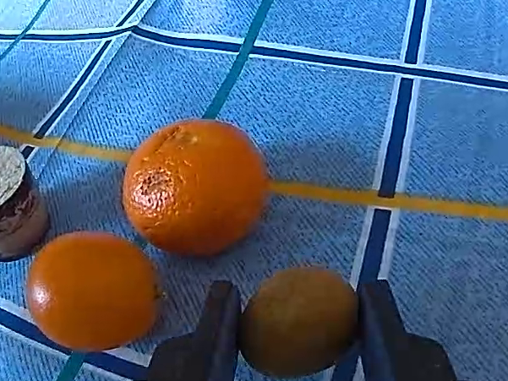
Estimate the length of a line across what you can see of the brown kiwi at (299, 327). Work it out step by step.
True size ≈ 2.6 cm
Edges: (299, 266), (299, 378)
Size in pixels = 378 - 266 = 112 px
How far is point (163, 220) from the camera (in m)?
0.148
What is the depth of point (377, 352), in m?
0.093
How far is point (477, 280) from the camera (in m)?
0.149
